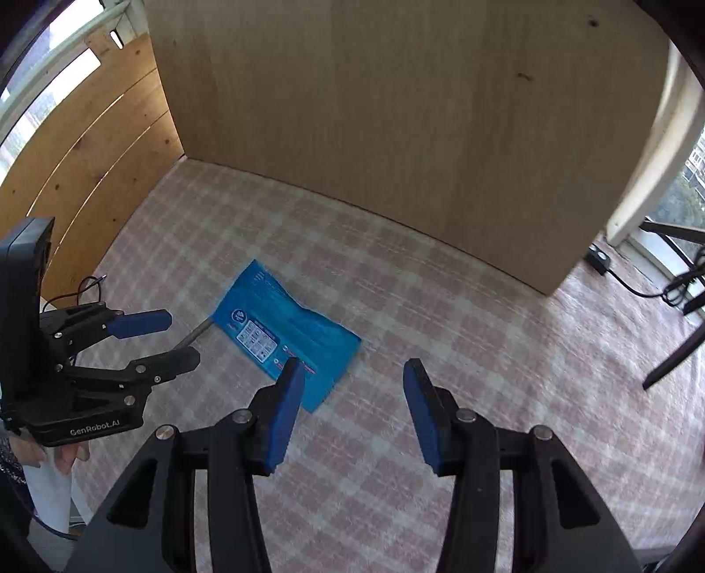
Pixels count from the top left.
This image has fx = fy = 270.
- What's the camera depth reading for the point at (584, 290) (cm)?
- 17.7 centimeters
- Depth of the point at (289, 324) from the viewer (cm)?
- 19.6 centimeters
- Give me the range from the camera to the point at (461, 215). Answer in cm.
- 18.4 centimeters
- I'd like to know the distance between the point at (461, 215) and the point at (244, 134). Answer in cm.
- 24.0 centimeters
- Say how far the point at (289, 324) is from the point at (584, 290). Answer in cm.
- 25.6 centimeters
